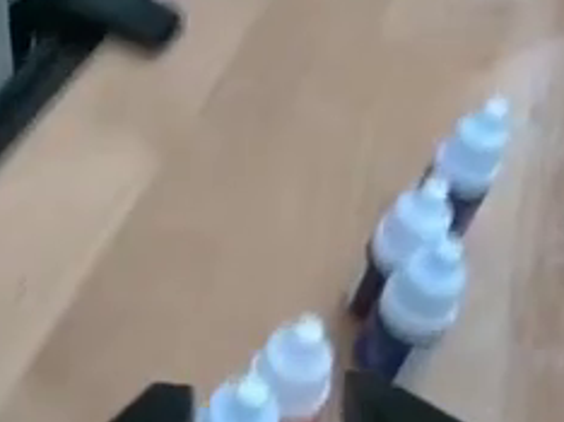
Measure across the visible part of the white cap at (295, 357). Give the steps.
Real size ≈ 1.8 cm
Opposite edges: (279, 328), (322, 406)
Apparent size = sqrt((322 - 279)^2 + (406 - 328)^2) = 89 px
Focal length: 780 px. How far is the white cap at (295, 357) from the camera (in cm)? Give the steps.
Depth = focal length * real size / apparent size = 780 * 1.8 / 89 = 15.8 cm
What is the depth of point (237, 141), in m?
0.26
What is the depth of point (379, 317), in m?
0.19
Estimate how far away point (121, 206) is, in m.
0.23
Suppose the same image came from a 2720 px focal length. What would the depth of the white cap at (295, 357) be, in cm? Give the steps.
Depth = focal length * real size / apparent size = 2720 * 1.8 / 89 = 55.0 cm
